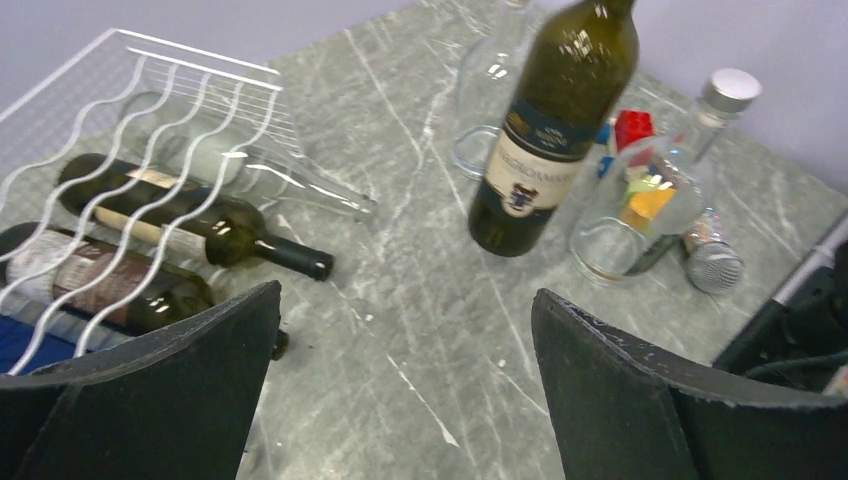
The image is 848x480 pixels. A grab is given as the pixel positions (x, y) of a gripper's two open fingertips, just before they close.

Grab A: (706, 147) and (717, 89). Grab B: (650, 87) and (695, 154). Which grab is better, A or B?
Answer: A

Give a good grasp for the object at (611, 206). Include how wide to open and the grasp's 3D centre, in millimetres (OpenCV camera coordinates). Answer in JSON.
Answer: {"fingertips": [[669, 115], [753, 130]], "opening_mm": 61, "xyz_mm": [216, -90, 320]}

